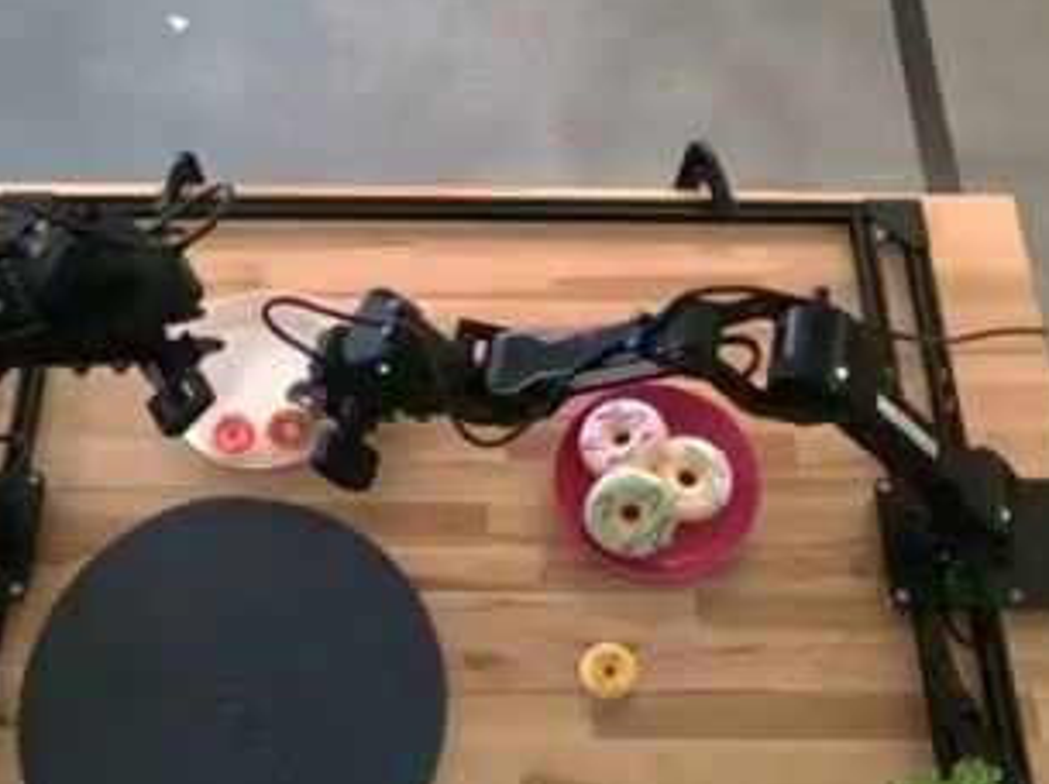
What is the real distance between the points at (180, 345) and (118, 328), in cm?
6.5
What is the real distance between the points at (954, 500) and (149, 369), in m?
0.664
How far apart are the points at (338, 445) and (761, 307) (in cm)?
39.3
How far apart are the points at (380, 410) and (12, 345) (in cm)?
35.7
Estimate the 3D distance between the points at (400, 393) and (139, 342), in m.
0.238
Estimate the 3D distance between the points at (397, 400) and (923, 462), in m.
0.437
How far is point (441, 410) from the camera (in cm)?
96.7
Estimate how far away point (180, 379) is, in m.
0.856
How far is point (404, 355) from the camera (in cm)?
90.0
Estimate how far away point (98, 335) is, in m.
0.822
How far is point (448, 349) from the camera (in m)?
0.921
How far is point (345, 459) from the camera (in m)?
0.994
